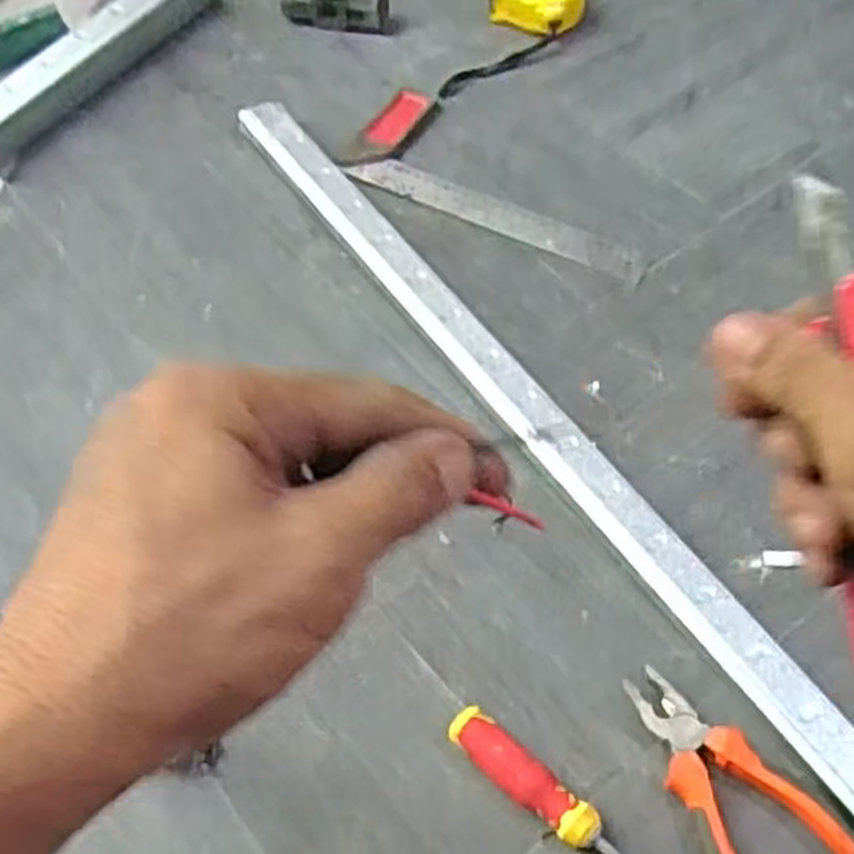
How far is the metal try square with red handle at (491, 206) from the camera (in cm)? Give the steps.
Opposite edges: (345, 163), (641, 276)
Physical span: about 28.4 cm
Apparent span = sqrt((641 - 345)^2 + (276 - 163)^2) = 317 px
Focal length: about 990 px
Depth = focal length * physical span / apparent span = 990 * 28.4 / 317 = 88.7 cm
